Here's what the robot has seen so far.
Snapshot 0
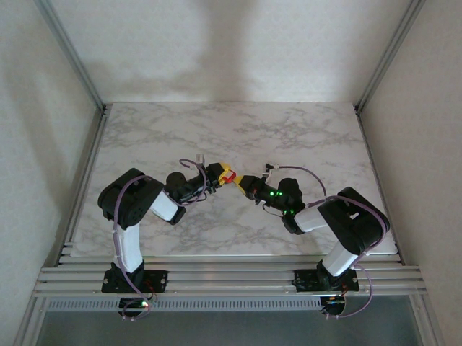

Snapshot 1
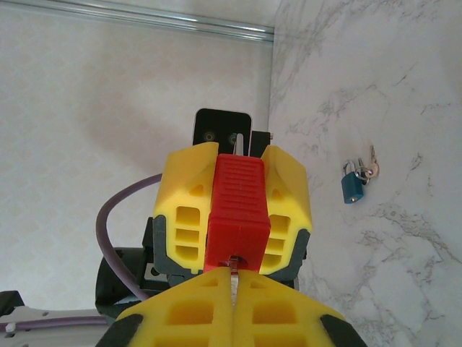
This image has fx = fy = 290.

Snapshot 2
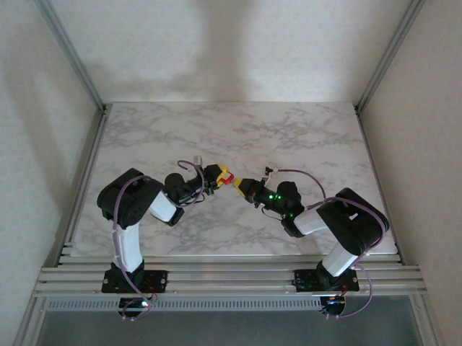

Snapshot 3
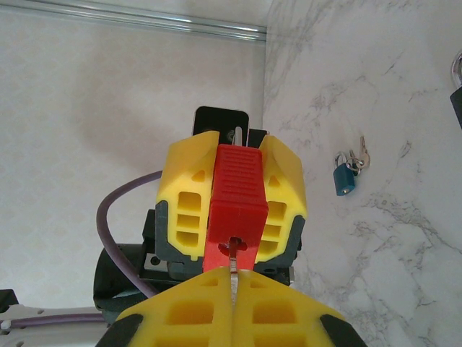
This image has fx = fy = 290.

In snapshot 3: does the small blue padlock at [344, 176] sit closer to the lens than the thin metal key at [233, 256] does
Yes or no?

No

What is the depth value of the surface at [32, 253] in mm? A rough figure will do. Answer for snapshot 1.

Around 642mm

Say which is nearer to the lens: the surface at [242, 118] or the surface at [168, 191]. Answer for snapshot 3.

The surface at [168, 191]

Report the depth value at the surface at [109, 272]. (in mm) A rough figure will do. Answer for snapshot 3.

Around 225mm

